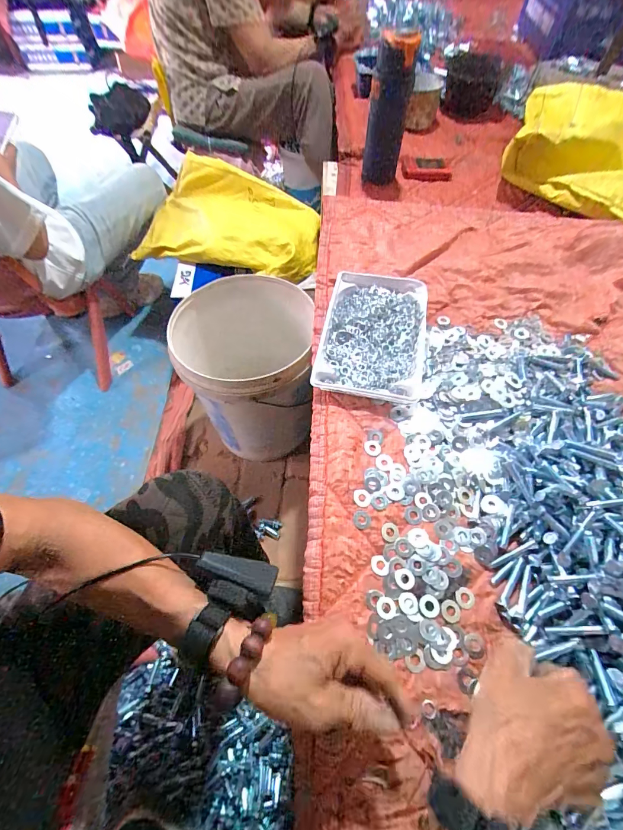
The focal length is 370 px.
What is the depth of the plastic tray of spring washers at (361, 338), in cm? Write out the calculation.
Edge pixels: (385, 276), (362, 397)
Physical span ≈ 19.3 cm
Span in the image = √((385 - 362)² + (397 - 276)²) = 123 px
Distance from the camera = focal length × physical span / span in the image = 370 × 19.3 / 123 = 58.1 cm
